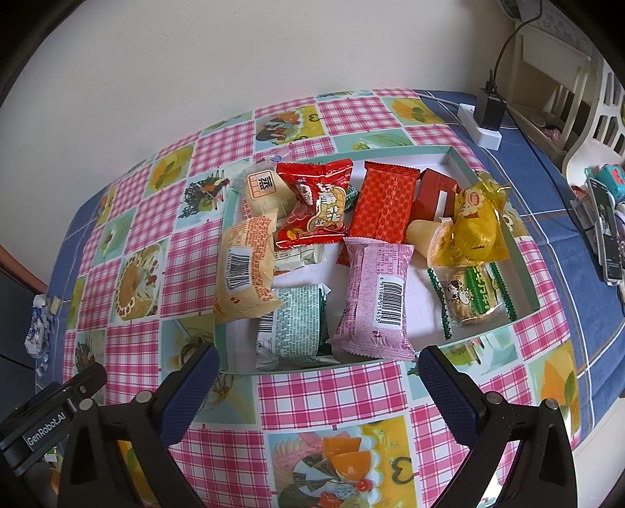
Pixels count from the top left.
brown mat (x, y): Not in this picture
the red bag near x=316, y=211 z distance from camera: 0.182 m
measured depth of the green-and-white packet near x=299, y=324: 0.184 m
